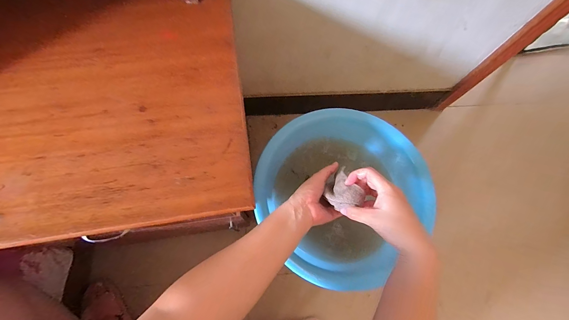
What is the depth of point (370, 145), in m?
0.468
